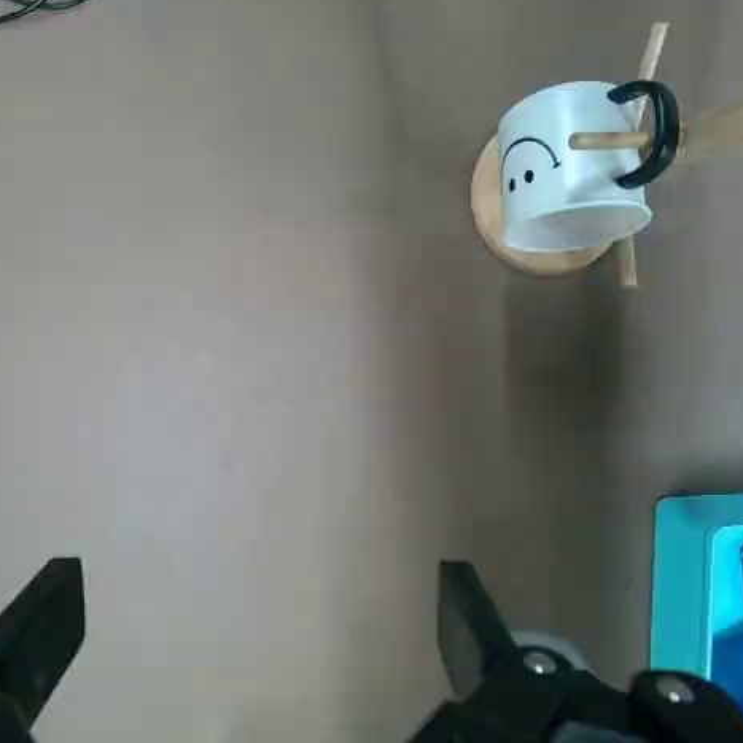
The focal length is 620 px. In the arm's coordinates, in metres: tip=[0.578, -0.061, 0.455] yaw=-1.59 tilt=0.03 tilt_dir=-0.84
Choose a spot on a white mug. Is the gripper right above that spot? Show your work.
White mug: pixel (573, 186)
Where the gripper would land: (287, 371)
Gap right in the picture ≈ 0.180 m
Gap up in the picture ≈ 0.138 m
Picture right, in the arm's axes = (cos(yaw), sin(yaw)) = (cos(-1.59), sin(-1.59)) = (-0.019, -1.000)
Picture up, in the arm's axes = (-sin(yaw), cos(yaw)) = (1.000, -0.019)
Move = gap right × picture right + gap up × picture up = 0.180 × (-0.019, -1.000) + 0.138 × (1.000, -0.019) = (0.135, -0.183) m
Goal = tip + move = (0.578, -0.061) + (0.135, -0.183) = (0.713, -0.244) m
Length of the move = √(0.135² + (-0.183)²) = 0.227 m
Lined up (within 0.02 m)? 0.227 ≥ 0.02, so no
